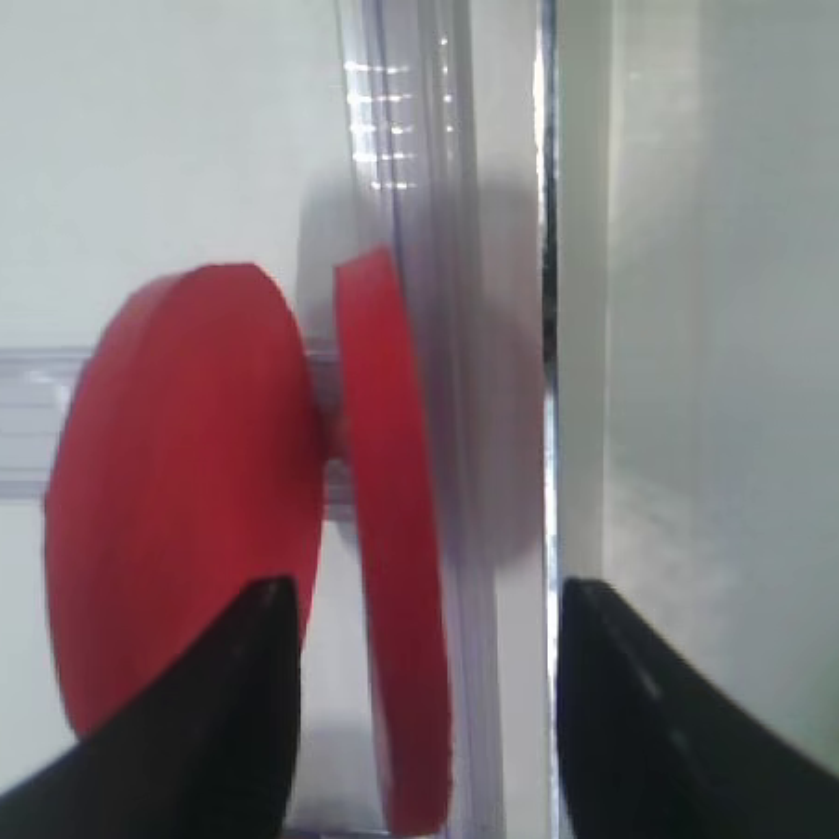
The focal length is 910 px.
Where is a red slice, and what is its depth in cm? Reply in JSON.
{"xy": [383, 394], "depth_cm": 10.6}
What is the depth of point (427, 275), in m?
0.168
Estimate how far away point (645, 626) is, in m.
0.101
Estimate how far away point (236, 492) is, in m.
0.138
